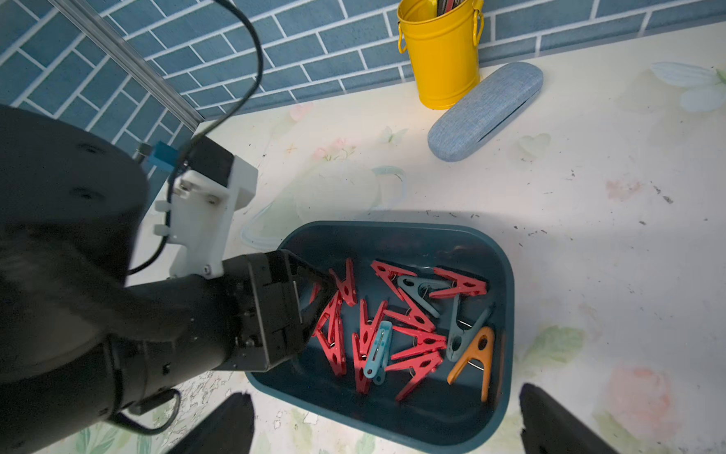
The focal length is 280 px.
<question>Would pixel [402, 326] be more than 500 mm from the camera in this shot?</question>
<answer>no</answer>
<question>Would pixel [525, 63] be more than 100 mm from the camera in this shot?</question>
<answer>yes</answer>
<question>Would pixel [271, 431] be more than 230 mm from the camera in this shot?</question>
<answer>yes</answer>
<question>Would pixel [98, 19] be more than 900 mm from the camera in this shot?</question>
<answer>no</answer>
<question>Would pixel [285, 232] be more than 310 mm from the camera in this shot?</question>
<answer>yes</answer>
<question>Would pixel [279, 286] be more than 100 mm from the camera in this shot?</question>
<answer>yes</answer>
